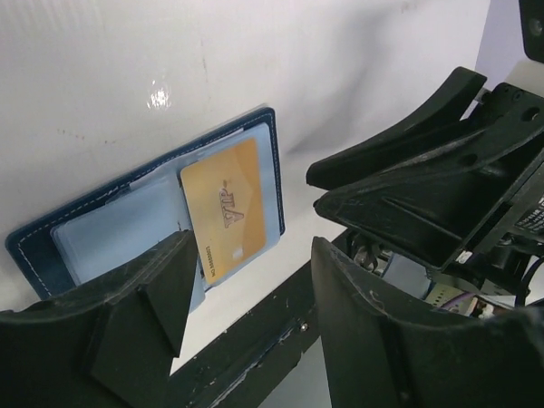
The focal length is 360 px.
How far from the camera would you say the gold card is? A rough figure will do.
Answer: 209 mm
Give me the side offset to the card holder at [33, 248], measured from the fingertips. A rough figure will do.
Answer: left 90 mm
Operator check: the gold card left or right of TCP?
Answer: left
